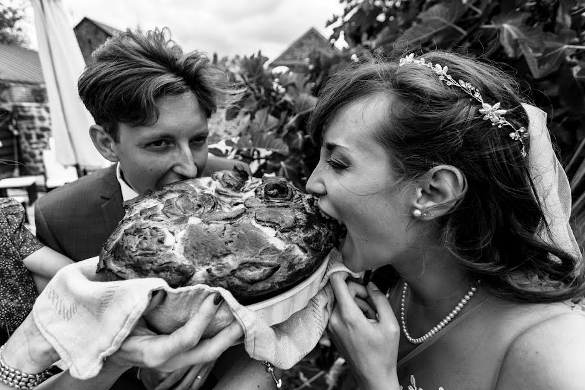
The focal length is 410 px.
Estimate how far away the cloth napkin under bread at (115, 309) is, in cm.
33.6
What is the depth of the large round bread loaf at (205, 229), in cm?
35.7
